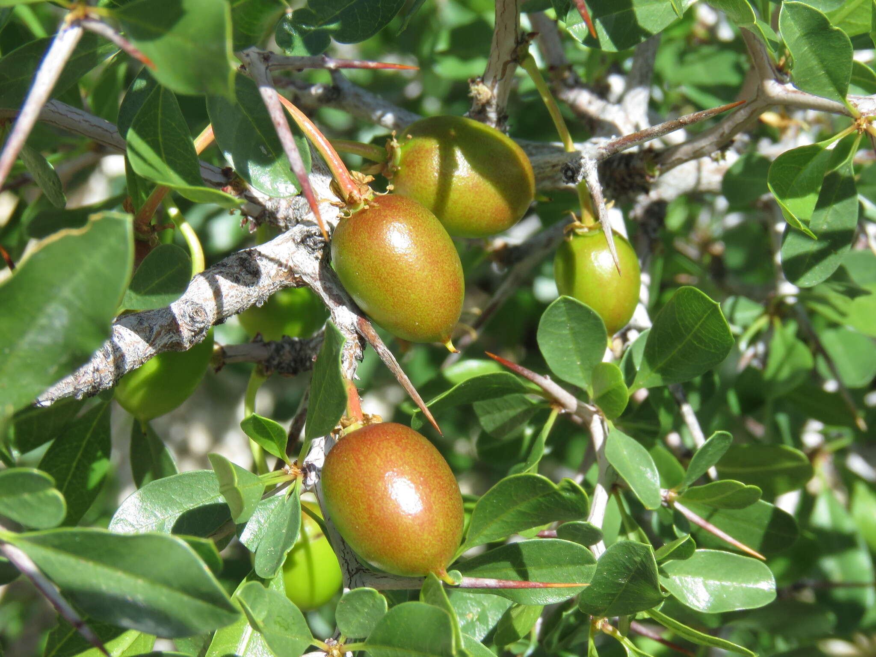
the green leaf at 132,579 width (real)	0.008 m.
the ripening jujube fruit at 401,268 breadth	0.013 m.
deeper object, the ripening jujube fruit at 401,268 vs the green leaf at 132,579	The ripening jujube fruit.
the green leaf at 132,579 end-to-end length	0.021 m.
physical length of the thin stem at 325,152	0.015 m.
